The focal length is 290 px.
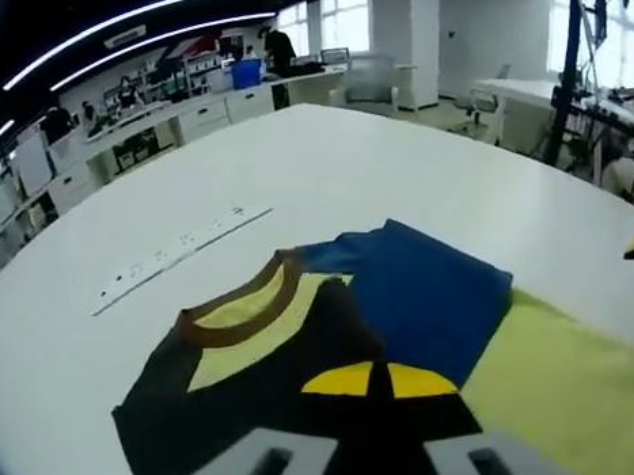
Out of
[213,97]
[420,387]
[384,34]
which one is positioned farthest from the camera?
[384,34]

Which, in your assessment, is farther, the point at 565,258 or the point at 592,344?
the point at 565,258

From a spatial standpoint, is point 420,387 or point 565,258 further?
point 565,258

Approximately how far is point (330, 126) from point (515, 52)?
4.32 m

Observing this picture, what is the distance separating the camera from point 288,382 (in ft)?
0.61

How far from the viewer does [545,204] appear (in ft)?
1.02

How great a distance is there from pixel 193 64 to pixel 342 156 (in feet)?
19.90

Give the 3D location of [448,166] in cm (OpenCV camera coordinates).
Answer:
(21.4, -12.1, 42.9)

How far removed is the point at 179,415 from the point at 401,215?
31.4cm

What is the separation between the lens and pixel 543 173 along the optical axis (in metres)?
0.38

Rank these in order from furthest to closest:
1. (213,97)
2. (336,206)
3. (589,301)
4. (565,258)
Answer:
(213,97) → (336,206) → (565,258) → (589,301)

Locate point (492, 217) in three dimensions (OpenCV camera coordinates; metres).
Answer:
(0.214, -0.026, 0.305)

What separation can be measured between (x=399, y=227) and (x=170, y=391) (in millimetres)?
274

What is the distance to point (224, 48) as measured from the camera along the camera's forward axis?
400.1cm

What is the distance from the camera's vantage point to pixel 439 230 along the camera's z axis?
303 mm

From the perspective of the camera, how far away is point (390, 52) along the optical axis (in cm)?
352.6

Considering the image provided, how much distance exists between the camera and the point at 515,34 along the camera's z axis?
2.66 metres

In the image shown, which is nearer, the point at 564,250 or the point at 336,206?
the point at 564,250

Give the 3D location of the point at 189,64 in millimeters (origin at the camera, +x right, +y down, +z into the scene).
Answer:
(-2827, -3476, 4695)

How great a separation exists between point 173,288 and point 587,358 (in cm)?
40.9

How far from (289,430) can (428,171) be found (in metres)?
0.43

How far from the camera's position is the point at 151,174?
0.64 meters

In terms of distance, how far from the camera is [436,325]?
199 mm
